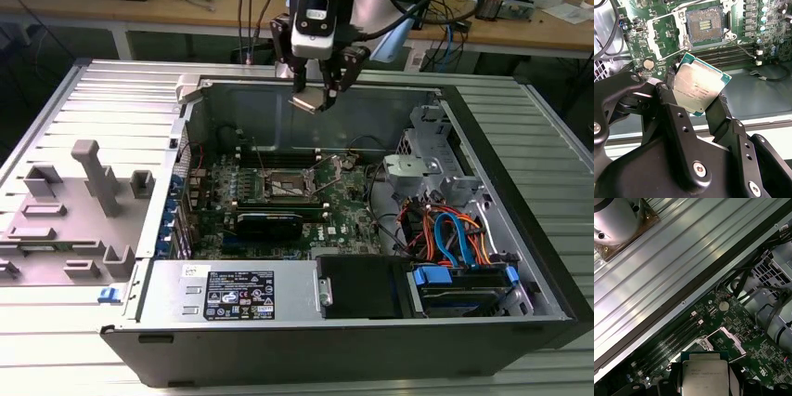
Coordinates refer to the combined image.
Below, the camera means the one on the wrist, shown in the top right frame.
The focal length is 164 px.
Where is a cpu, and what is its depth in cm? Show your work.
Position in the image: (700, 87)
Edges: (675, 74), (715, 97)
Apparent span = √((715 − 675)² + (97 − 74)²) = 46 px
Actual span ≈ 4.3 cm
Distance = focal length × actual span / apparent span = 164 × 4.3 / 46 = 15.3 cm
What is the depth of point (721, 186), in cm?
6.9
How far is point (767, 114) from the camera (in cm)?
21.3
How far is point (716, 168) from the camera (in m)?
0.076
